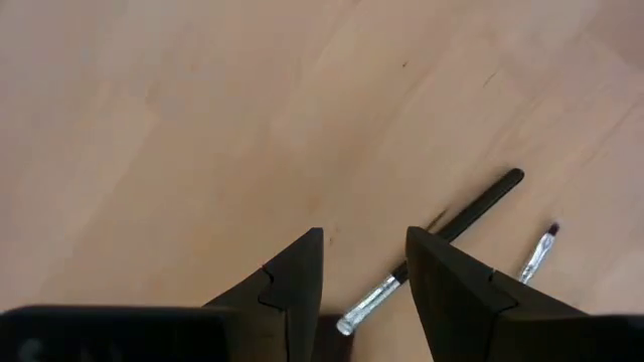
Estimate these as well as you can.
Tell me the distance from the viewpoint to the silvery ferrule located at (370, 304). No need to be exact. About 17 cm from the camera.
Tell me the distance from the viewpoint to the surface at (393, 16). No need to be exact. About 16 cm from the camera.
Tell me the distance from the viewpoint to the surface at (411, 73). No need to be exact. About 16 cm from the camera.
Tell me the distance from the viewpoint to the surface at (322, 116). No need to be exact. About 16 cm from the camera.
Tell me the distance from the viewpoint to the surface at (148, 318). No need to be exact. About 3 cm from the camera.
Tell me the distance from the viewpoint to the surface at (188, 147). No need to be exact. About 16 cm from the camera.
